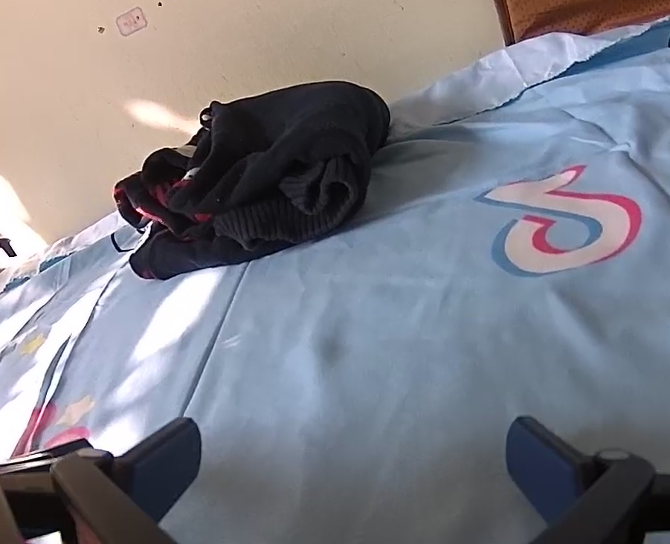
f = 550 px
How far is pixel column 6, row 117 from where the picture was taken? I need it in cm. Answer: 53.7
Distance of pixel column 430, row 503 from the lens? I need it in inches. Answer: 5.4
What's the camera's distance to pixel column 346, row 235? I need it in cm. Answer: 31.1
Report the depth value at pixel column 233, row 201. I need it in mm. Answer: 327
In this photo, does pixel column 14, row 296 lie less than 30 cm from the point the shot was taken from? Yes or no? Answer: no
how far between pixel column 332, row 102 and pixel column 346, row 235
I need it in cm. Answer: 9.6
